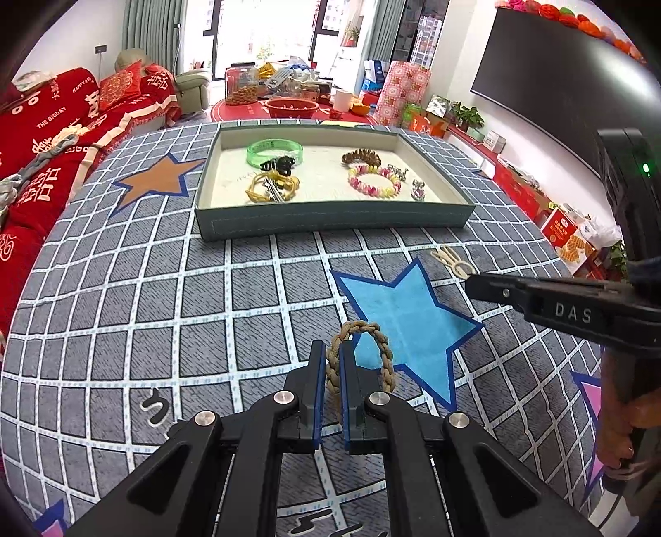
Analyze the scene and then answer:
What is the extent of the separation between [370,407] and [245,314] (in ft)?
0.39

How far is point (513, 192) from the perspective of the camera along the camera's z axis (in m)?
1.26

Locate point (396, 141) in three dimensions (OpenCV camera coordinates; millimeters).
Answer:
(107, -242, 380)

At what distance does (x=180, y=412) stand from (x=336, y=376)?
9.8 centimetres

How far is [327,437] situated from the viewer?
12.7 centimetres

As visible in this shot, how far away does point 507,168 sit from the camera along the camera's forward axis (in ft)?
4.33

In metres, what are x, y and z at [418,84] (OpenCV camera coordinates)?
(0.857, -2.003, 1.902)

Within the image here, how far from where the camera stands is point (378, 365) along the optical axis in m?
0.16

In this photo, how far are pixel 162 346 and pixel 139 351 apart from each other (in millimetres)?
20

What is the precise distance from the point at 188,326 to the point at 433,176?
343 mm

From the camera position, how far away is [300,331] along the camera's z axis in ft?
0.55

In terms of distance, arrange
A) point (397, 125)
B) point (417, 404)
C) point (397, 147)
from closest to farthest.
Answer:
point (417, 404), point (397, 147), point (397, 125)

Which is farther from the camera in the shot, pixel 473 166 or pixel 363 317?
pixel 473 166

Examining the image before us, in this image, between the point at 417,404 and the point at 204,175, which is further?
the point at 204,175

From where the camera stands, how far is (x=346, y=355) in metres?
0.10

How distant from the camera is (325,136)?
0.35m

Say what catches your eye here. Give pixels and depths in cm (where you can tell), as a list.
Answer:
- grey grid cloth (124, 289): 15.7 cm
- blue star (405, 313): 19.0 cm
- bowl (291, 107)
- braided tan rope bracelet (377, 335)
- green tray (330, 214): 21.5 cm

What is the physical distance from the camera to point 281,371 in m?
0.15
